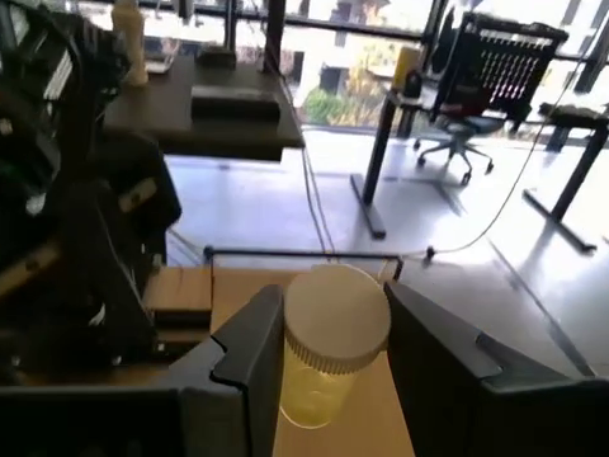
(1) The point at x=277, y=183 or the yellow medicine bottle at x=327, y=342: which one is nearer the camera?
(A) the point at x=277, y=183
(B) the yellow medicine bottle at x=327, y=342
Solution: B
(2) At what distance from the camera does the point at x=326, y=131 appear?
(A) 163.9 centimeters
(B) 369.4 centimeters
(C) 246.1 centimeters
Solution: B
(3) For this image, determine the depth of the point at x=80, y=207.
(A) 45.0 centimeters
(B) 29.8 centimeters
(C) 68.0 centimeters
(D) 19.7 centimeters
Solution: D
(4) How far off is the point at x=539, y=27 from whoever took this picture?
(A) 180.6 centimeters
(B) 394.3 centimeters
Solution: A
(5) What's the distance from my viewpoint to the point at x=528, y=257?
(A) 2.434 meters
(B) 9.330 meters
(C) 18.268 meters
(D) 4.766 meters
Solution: A
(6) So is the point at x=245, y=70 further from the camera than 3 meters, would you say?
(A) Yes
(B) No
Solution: B
